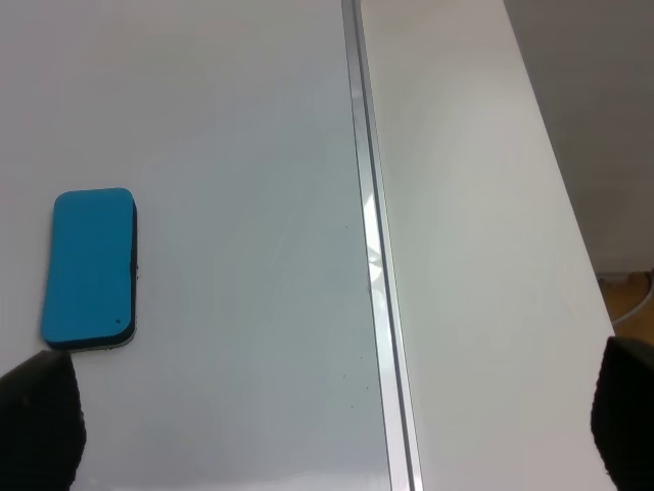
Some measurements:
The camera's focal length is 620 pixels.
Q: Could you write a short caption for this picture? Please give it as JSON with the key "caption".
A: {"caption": "A blue eraser on a glossy white surface beside a shiny metal strip"}
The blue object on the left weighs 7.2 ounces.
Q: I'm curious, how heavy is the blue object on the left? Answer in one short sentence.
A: The blue object weighs 7.2 ounces.
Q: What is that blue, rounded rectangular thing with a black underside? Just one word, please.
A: Eraser
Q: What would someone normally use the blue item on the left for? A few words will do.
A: Wiping off marker writing
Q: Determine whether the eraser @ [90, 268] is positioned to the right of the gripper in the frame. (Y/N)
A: N
